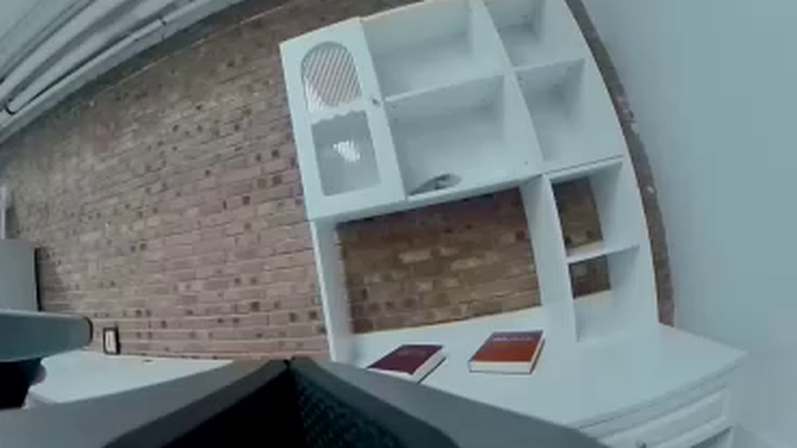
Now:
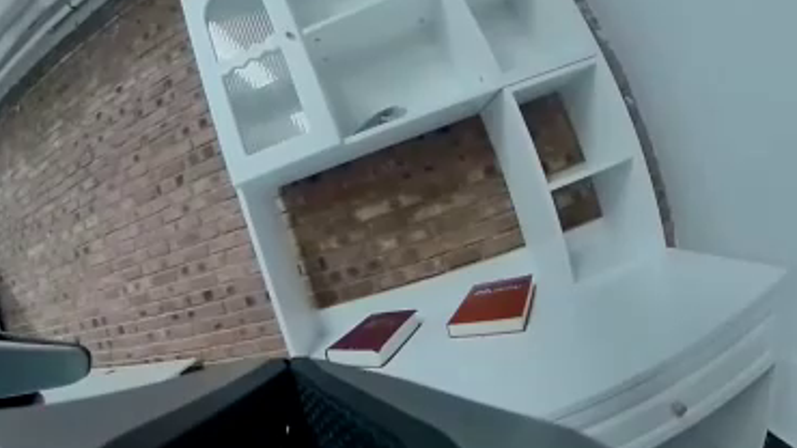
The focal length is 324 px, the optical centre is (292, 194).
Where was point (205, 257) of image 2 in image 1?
[259, 272]
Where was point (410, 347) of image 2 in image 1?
[435, 375]
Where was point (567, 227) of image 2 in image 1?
[578, 294]
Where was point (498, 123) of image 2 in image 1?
[533, 200]
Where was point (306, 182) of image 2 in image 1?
[362, 222]
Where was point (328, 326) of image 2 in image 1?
[362, 349]
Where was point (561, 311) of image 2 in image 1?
[563, 362]
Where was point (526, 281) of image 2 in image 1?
[537, 334]
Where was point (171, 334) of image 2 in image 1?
[212, 336]
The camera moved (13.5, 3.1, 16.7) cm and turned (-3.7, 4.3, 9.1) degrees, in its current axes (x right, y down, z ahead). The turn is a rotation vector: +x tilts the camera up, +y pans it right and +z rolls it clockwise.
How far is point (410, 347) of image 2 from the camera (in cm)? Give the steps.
In image 1: (435, 375)
Lens distortion: too large to triangulate
Depth ~ 68.0 cm
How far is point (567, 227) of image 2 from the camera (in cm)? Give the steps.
In image 1: (578, 294)
Lens distortion: too large to triangulate
Depth ~ 84.1 cm
